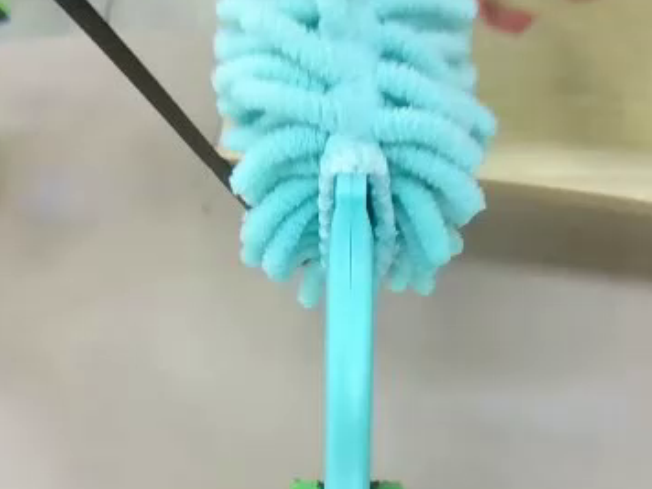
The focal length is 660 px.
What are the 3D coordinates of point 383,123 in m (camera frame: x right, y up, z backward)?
(0.011, 0.024, -0.129)

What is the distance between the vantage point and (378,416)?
421mm

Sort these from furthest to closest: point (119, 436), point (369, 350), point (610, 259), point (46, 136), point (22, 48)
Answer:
point (22, 48) > point (46, 136) > point (119, 436) > point (610, 259) > point (369, 350)

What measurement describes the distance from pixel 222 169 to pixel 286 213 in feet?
0.65

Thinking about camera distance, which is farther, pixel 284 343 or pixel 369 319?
pixel 284 343

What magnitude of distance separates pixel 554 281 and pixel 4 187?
1.547ft

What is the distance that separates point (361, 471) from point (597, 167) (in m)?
0.21

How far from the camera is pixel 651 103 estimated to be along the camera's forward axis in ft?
0.92

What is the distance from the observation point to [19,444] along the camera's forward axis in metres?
0.47

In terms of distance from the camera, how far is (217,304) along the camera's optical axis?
1.548 feet

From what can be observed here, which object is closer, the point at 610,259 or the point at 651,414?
the point at 651,414

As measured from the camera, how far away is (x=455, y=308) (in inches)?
17.06

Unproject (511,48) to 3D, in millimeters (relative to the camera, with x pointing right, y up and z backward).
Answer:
(90, 96, -304)

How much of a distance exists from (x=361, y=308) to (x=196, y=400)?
1.168 feet

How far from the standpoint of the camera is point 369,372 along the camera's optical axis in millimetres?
123

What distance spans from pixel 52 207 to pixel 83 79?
0.13 m

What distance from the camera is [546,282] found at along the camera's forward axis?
425mm

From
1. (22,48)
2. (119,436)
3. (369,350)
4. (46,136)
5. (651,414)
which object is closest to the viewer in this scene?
(369,350)

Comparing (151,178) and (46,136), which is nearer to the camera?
(151,178)

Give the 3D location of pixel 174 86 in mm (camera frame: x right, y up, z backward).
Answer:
(-126, 135, -541)

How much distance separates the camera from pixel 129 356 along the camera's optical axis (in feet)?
1.56

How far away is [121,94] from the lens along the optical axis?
55.7 cm

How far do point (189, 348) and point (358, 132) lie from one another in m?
0.37
